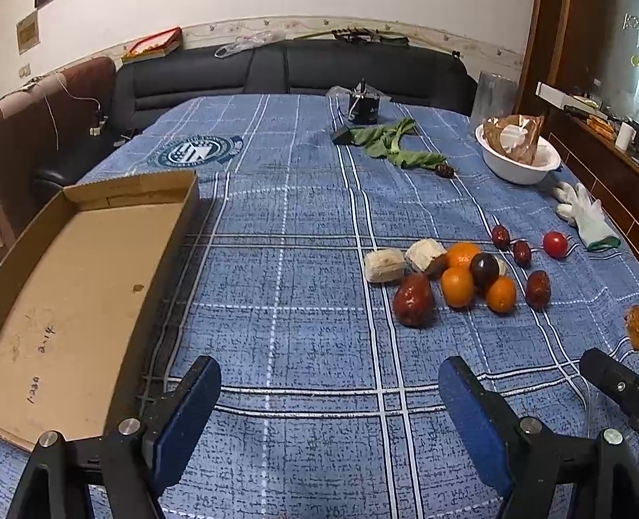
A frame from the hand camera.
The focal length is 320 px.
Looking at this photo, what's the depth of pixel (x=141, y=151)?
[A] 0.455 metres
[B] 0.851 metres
A
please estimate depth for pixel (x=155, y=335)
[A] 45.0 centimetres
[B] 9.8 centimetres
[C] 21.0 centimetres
C
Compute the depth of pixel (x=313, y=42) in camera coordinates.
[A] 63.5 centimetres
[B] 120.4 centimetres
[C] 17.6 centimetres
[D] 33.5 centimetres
B
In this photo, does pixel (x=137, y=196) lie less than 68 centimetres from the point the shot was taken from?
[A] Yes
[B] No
A
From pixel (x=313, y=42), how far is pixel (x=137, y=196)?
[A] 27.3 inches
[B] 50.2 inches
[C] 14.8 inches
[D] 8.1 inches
B
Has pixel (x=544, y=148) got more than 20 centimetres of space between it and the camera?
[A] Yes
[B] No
A
